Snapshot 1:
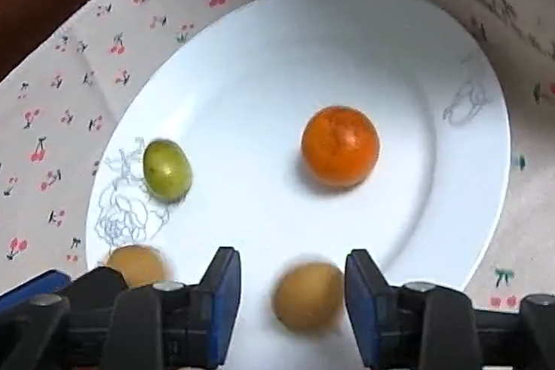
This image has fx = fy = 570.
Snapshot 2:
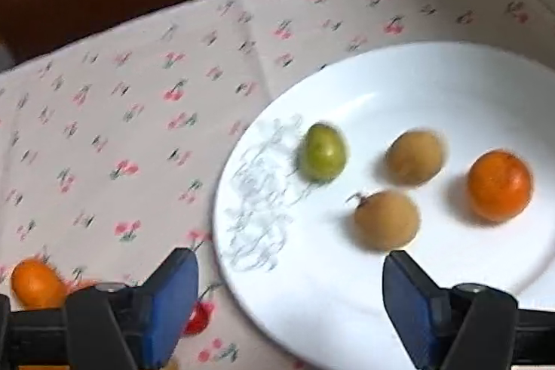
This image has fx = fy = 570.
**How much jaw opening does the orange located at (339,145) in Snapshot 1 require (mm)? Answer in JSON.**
{"answer_mm": 31}

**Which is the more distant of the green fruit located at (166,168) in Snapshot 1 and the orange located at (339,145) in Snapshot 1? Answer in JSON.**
{"answer": "green fruit"}

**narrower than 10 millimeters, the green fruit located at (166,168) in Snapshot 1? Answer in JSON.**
{"answer": false}

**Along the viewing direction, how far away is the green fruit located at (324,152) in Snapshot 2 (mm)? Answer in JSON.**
{"answer_mm": 275}

